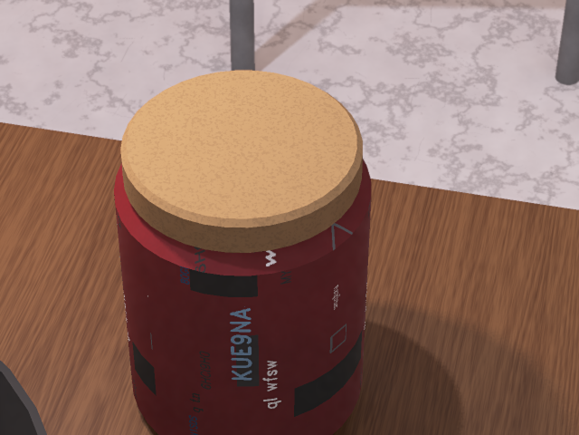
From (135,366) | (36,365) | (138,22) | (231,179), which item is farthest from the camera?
(138,22)

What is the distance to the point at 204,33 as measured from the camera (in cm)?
193.9

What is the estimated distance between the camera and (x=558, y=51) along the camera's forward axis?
6.280 ft

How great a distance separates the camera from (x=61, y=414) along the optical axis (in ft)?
1.995

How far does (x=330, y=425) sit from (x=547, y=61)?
4.489 feet

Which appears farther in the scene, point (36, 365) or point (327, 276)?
point (36, 365)

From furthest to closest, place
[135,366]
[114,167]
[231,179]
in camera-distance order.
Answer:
[114,167]
[135,366]
[231,179]

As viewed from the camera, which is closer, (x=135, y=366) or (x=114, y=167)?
(x=135, y=366)

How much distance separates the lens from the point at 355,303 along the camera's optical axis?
0.561 metres

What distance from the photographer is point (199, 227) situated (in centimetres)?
51.1

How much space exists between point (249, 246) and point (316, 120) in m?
0.057

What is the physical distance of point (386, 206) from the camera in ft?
2.281

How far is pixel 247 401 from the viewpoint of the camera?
560mm

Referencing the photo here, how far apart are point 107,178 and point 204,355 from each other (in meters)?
0.182

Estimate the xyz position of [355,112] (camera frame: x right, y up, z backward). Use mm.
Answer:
(76, 119, -1827)

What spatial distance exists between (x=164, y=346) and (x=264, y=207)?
7.3cm

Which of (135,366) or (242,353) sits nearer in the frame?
(242,353)

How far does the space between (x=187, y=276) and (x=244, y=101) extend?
2.70 inches

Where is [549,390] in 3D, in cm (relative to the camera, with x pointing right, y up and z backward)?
(10.0, -6.7, -61.8)

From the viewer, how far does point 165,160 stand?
529mm

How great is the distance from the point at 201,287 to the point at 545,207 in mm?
223

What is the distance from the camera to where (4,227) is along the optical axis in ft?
2.245

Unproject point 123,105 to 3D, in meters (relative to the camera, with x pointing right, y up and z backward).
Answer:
(-0.190, 0.128, -1.836)
